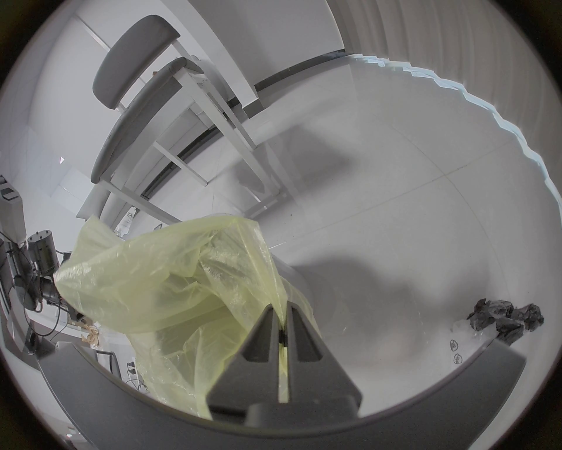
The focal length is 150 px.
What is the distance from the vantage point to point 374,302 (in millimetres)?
255

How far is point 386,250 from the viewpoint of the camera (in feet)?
0.94

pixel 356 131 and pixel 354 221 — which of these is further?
pixel 356 131

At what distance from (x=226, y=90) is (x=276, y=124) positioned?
1.11 meters

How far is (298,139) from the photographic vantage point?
23.21 inches

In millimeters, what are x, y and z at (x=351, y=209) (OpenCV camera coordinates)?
(181, -42, 364)

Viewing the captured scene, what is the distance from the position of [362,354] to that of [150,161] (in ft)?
5.47

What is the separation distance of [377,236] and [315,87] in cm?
110.5

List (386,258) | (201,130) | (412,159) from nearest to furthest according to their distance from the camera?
(386,258) → (412,159) → (201,130)

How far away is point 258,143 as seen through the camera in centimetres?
72.4

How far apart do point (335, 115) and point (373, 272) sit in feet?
2.15

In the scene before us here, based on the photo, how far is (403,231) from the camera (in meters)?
0.28

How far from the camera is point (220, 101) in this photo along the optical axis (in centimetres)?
48.4

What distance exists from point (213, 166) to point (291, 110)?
57.6 cm

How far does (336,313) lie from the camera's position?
27.9 cm

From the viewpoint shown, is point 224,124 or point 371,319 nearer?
point 371,319

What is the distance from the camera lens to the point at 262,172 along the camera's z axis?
1.365 feet

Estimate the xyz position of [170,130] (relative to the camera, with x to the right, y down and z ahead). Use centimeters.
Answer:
(-78.5, -68.1, 82.9)

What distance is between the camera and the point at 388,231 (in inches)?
11.83

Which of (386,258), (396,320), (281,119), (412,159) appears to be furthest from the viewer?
(281,119)

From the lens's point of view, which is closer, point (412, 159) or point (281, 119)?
point (412, 159)

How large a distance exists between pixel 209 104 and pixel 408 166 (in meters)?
0.52

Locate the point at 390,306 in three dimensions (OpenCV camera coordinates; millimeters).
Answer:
(219, 161, 237)
